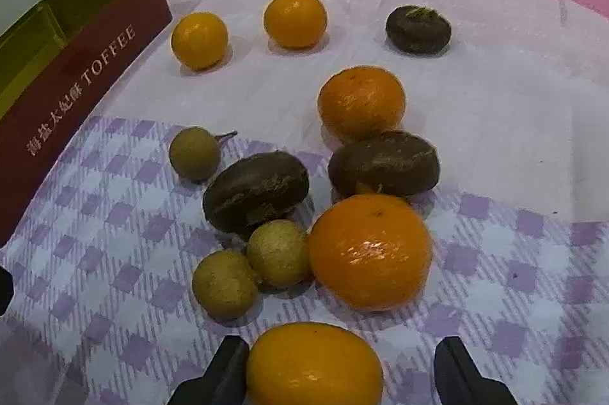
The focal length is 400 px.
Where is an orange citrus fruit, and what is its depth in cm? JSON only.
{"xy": [361, 102], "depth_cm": 15.3}
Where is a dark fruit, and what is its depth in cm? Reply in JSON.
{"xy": [417, 30], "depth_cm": 19.7}
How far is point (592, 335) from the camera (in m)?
0.121
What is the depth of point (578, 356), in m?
0.120
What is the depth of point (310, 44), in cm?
21.3
